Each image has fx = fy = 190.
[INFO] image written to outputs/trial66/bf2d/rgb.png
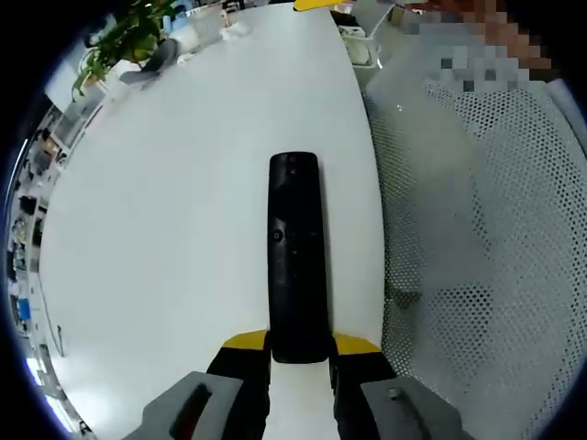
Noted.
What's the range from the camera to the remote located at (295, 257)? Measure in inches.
4.4
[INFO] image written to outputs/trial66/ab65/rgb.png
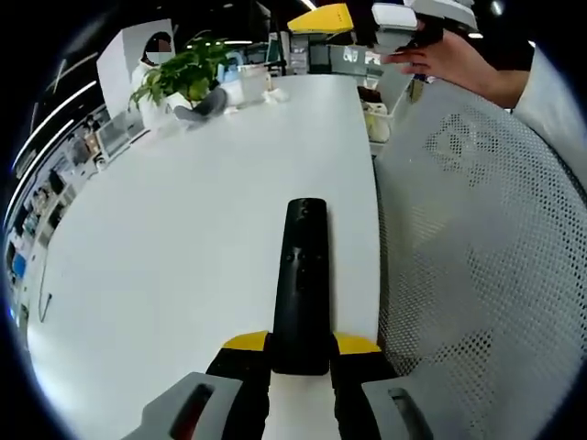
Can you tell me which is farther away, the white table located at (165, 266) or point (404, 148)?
point (404, 148)
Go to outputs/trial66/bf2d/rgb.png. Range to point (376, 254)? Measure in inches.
5.2
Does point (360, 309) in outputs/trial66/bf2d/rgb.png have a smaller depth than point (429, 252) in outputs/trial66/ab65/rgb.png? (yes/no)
Yes
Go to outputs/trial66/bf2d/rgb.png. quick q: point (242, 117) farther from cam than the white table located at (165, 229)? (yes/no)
Yes
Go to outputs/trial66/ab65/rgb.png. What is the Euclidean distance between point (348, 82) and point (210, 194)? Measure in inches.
38.2
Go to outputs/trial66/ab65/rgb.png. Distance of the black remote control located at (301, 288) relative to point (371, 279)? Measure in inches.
2.5
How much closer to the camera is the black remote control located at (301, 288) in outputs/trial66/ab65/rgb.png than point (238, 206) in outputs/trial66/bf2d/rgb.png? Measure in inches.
1.1
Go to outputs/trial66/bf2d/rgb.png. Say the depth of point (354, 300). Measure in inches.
5.0
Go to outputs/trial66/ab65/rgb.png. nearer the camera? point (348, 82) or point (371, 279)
point (371, 279)
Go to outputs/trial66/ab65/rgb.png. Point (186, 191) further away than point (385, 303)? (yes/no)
Yes
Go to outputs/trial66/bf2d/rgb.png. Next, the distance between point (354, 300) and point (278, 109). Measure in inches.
7.6
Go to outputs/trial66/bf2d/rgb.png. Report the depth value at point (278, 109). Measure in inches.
6.7
